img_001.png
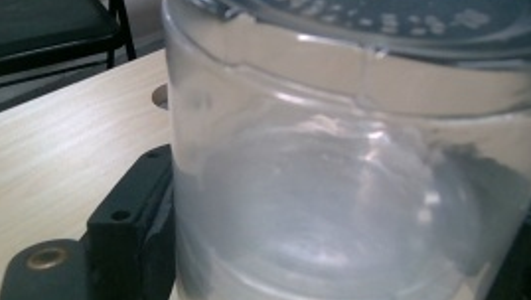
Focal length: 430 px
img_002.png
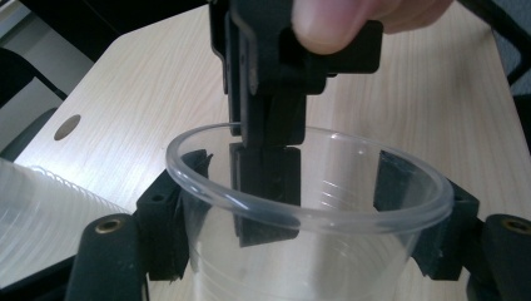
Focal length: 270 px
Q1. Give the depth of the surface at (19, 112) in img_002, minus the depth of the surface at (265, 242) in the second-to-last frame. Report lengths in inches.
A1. 44.4 inches.

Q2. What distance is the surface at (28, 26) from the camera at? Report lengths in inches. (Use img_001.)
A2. ~37.8 inches.

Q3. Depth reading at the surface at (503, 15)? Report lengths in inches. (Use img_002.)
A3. ~7.2 inches.

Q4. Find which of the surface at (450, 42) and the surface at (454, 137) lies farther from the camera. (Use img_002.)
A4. The surface at (450, 42).

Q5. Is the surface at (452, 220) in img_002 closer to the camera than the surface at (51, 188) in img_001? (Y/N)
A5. Y.

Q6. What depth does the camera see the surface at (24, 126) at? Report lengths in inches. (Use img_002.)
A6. ~47.5 inches.

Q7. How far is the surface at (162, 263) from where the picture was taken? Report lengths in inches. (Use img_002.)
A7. ~2.9 inches.

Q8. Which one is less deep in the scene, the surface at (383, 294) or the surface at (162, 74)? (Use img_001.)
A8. The surface at (383, 294).

